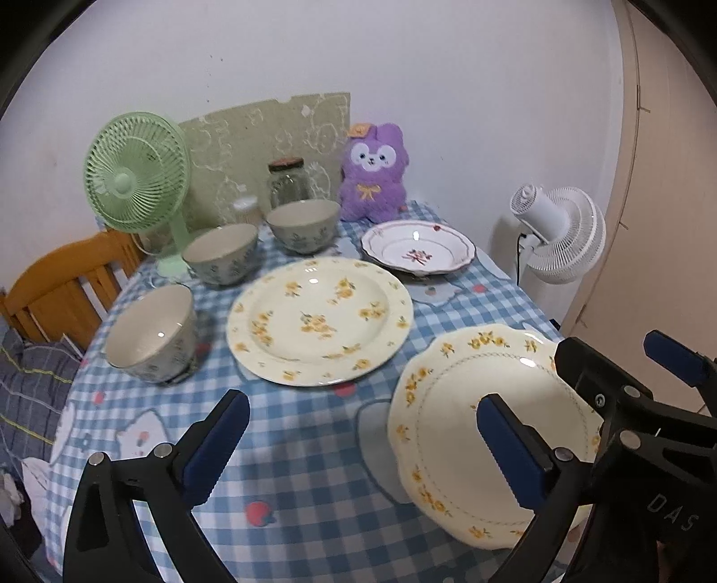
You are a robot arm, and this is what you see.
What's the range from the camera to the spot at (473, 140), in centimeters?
56.8 centimeters
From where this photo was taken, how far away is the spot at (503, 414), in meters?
0.089 meters
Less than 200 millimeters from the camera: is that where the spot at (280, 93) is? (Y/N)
N
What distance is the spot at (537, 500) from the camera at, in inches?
2.1 inches
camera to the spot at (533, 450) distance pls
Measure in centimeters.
6.6 centimeters
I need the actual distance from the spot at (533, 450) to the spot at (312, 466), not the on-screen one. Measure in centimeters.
18.2 centimeters
